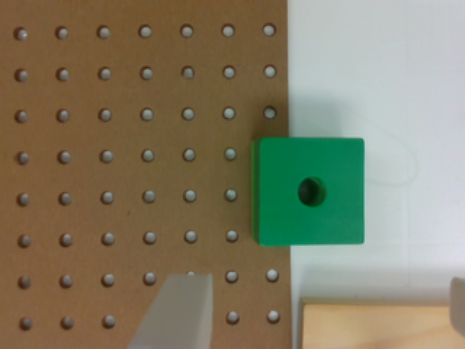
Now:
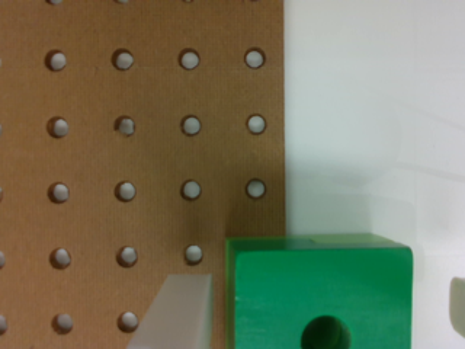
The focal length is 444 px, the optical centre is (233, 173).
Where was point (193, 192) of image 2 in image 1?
[230, 115]
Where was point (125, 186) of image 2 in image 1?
[187, 111]
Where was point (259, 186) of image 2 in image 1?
[272, 111]
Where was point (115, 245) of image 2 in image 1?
[181, 146]
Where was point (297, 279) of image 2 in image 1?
[295, 154]
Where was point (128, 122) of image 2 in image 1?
[189, 71]
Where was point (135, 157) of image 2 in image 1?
[194, 92]
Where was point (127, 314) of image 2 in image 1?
[189, 192]
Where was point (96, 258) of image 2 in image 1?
[170, 155]
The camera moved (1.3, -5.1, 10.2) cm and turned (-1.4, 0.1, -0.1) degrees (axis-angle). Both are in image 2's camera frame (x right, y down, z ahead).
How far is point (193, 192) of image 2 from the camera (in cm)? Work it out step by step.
Same point in image 1: (230, 115)
Lens distortion: small
With the camera's turn undone = (230, 115) rotated by (1.4, -0.1, 0.1) degrees = (229, 104)
Shift in y = 104 - 192 = -88 px
Pixels from centre = 104 - 173 = -69 px
Depth = (focal length * move down - pixels from centre * move ahead) / shift = (444 * (-5.1) - (-69) * 10.2) / (-88) = (-2264.4 - (-703.8)) / (-88) = -1560.6 / (-88) = 17.7 cm
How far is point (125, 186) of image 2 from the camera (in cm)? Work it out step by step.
Same point in image 1: (187, 111)
Lens distortion: small
With the camera's turn undone = (187, 111) rotated by (1.4, -0.1, 0.1) degrees = (186, 100)
Shift in y = 100 - 186 = -86 px
Pixels from centre = 100 - 173 = -73 px
Depth = (focal length * move down - pixels from centre * move ahead) / shift = (444 * (-5.1) - (-73) * 10.2) / (-86) = (-2264.4 - (-744.6)) / (-86) = -1519.8 / (-86) = 17.7 cm
